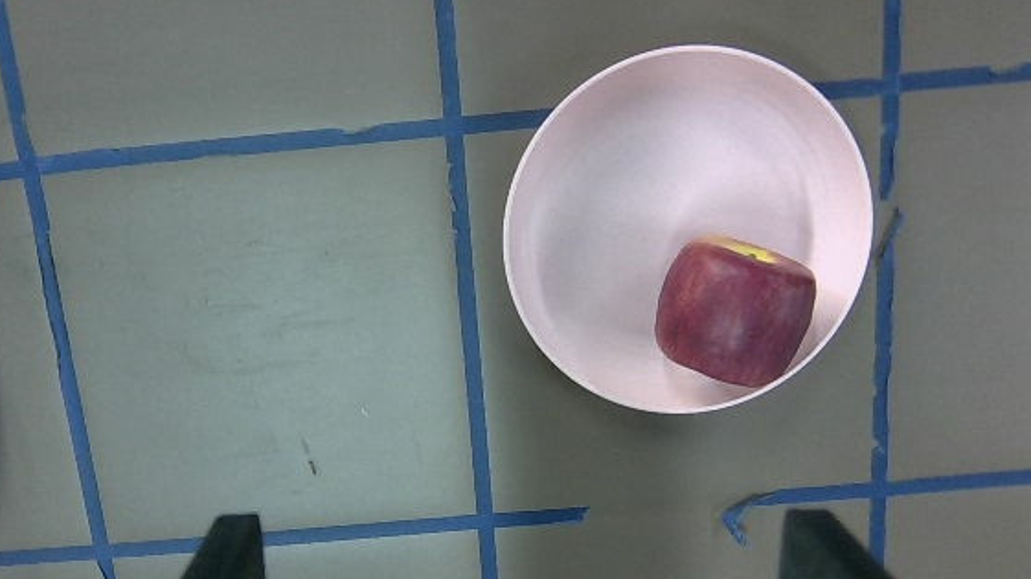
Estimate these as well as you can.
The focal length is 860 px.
Operator: Tell me the distance between the camera and the bowl.
a: 47 cm
b: 22 cm
Robot: a
Operator: how wide the bowl is?
a: 20 cm
b: 12 cm
c: 7 cm
Robot: a
